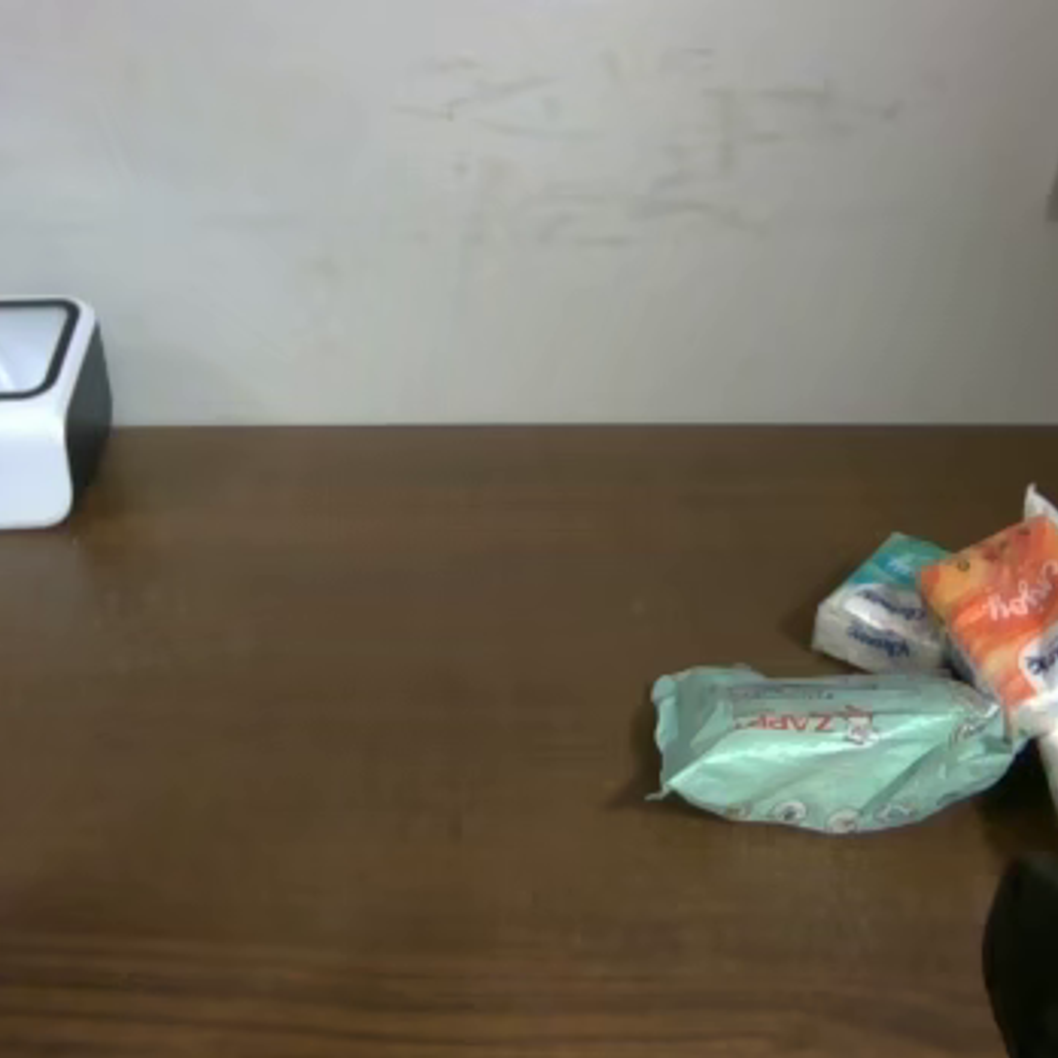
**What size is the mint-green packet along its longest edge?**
11.0 centimeters.

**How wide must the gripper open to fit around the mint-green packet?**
5.0 centimeters.

